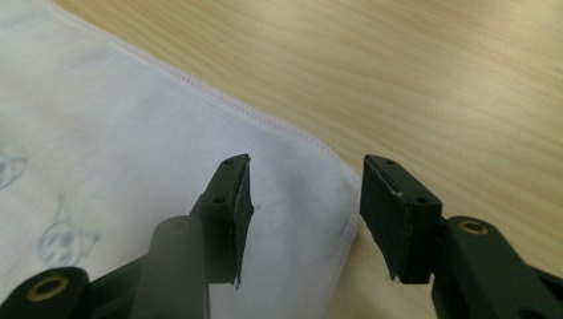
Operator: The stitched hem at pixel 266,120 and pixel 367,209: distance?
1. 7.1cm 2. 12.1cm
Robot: 1
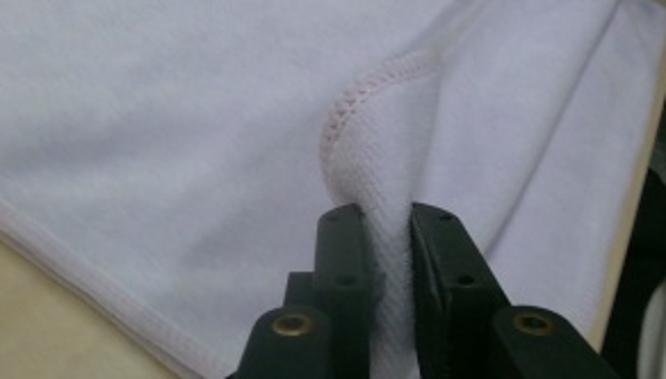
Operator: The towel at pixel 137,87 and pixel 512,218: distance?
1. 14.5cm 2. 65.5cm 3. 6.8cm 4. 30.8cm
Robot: 1
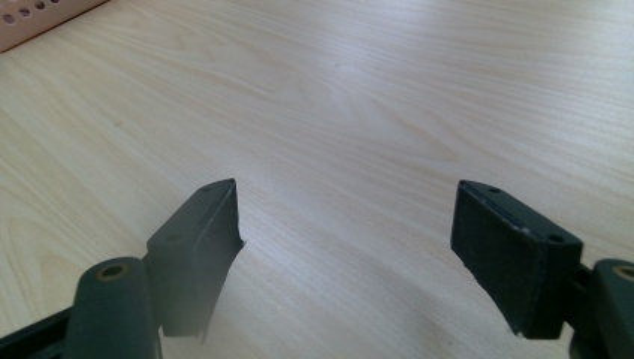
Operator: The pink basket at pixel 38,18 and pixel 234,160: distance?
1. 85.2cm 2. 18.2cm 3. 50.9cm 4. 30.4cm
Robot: 4
